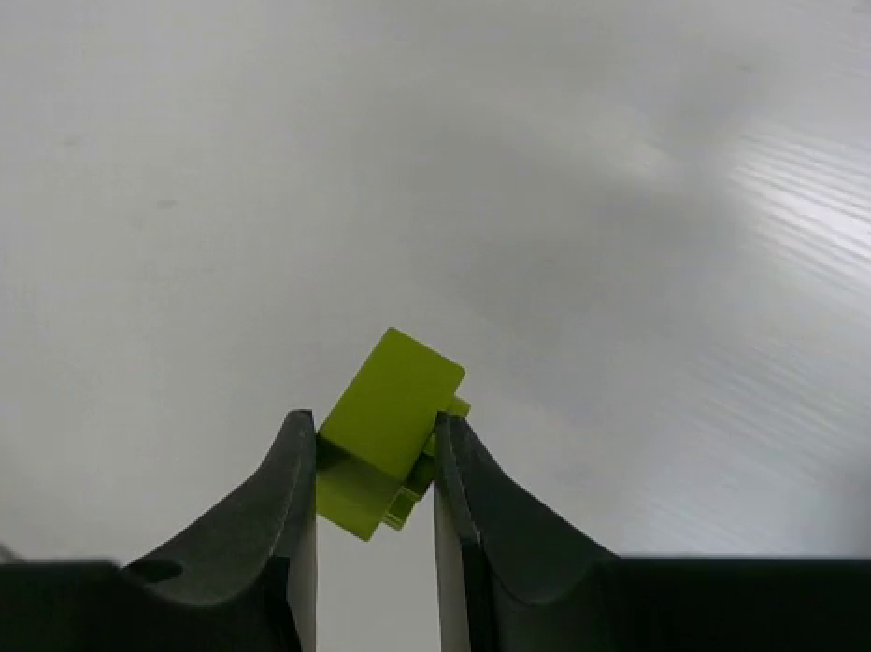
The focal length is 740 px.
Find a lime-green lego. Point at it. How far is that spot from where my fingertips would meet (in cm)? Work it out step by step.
Where the fingertips would meet: at (380, 428), depth ≈ 14.9 cm
Lime-green lego: at (378, 432), depth ≈ 13.5 cm
Forward = object depth - fingertip depth = 13.5 - 14.9 = -1.4 cm
Right of the fingertips ≈ 0.0 cm
Down from the fingertips ≈ -0.1 cm
Straight-line distance = sqrt(forward^2 + right^2 + down^2) = sqrt((-1.4)^2 + 0.0^2 + (-0.1)^2) = 1.4 cm
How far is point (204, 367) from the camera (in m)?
0.41
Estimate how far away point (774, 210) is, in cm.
29.2
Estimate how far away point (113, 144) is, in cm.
39.9
